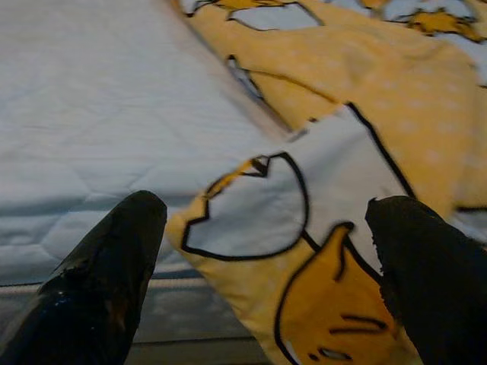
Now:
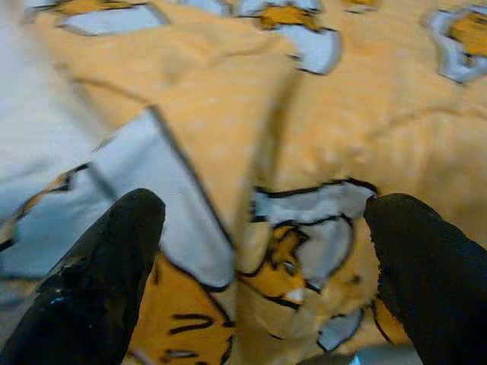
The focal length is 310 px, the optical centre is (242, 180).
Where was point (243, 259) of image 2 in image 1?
hidden
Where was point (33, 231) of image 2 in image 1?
[227, 210]
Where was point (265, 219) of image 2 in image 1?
hidden
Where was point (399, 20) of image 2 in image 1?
out of view
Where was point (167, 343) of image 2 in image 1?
[330, 342]
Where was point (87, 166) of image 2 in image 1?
[285, 155]
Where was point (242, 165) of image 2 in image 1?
[455, 174]
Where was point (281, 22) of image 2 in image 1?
[436, 29]
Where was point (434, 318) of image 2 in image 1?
on the gripper
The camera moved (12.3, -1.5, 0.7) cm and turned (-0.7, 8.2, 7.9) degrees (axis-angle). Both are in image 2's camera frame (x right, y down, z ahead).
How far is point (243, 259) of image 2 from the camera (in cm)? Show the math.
In image 1: hidden, so can't triangulate
Depth by eye ≈ 26.1 cm
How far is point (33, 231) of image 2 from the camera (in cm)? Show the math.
In image 1: (227, 210)
Lens distortion: small
Without the rotation = (227, 210) rotated by (0.7, -8.2, -7.9) degrees = (186, 212)
Disparity in x = 186 - 33 = 153 px
Pixels from centre = 186 - 242 = -56 px
Depth = (focal length * move right - pixels from centre * move ahead) / disparity = (310 * 12.3 - (-56) * 0.7) / 153 = (3813 - (-39.2)) / 153 = 3852.2 / 153 = 25.2 cm
